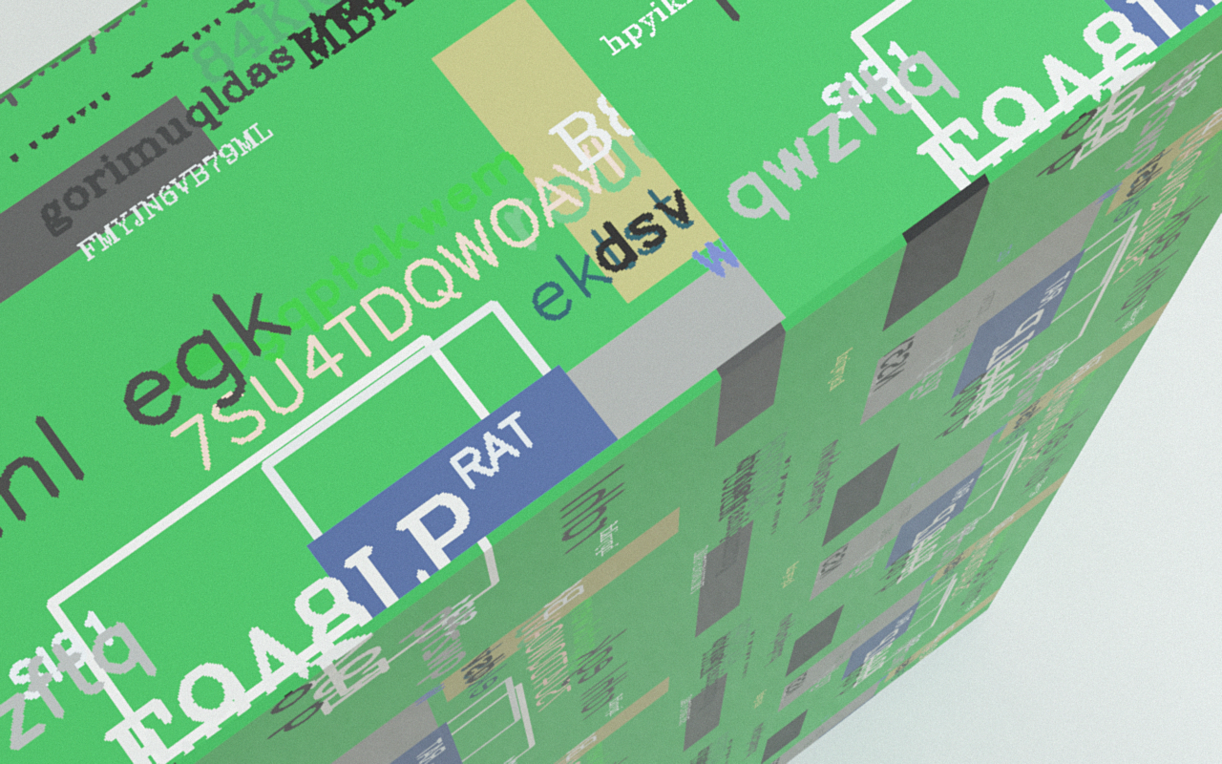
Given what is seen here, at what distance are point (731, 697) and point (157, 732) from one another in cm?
17.9

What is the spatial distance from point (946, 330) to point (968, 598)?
0.220 meters

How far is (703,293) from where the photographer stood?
215mm

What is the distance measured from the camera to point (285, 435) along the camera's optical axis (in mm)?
211

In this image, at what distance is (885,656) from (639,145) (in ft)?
0.839

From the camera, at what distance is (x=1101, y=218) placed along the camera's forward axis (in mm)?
262

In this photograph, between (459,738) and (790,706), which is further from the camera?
(790,706)

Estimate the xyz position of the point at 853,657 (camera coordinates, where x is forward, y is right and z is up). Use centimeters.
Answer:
(43.1, 4.0, -4.6)

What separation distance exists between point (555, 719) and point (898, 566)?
9.6 cm

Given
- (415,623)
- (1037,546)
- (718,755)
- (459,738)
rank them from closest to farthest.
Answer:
1. (415,623)
2. (459,738)
3. (718,755)
4. (1037,546)

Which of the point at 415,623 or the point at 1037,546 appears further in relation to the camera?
the point at 1037,546

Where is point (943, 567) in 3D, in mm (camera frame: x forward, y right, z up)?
(411, 53, -29)

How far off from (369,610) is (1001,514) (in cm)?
21.2

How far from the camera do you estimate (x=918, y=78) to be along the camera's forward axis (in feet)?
0.723

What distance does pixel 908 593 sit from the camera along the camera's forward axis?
40.8 cm

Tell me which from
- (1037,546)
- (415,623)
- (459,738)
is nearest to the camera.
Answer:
(415,623)

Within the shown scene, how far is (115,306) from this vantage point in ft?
0.705

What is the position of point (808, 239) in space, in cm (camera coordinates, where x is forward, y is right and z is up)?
(21.6, 1.6, 1.2)

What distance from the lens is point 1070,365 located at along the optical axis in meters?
0.327

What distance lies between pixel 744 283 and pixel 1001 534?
219mm

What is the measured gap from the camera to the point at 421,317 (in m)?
0.214

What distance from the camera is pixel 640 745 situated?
35.4cm

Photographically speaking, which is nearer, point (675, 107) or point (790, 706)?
point (675, 107)
